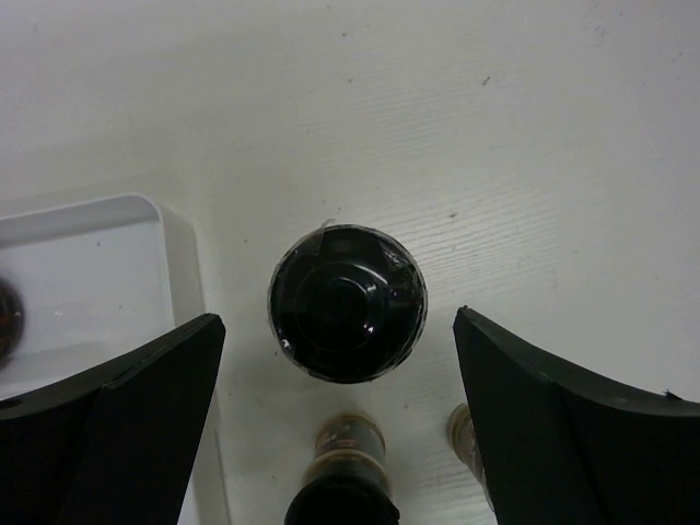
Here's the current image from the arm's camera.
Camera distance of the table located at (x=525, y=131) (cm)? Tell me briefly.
Looks like 27.0 cm.
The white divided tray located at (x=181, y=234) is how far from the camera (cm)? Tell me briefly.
The depth is 24.8 cm.
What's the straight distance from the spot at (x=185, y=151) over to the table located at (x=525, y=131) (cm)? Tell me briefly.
~21.6 cm
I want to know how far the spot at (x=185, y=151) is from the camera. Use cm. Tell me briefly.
I'd say 27.2 cm.
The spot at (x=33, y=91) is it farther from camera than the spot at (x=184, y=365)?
yep
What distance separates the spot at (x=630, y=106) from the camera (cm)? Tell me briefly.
I'd estimate 27.1 cm.
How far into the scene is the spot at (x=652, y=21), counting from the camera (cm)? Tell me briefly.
I'd say 27.7 cm.
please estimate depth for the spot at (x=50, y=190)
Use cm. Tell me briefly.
27.1 cm.
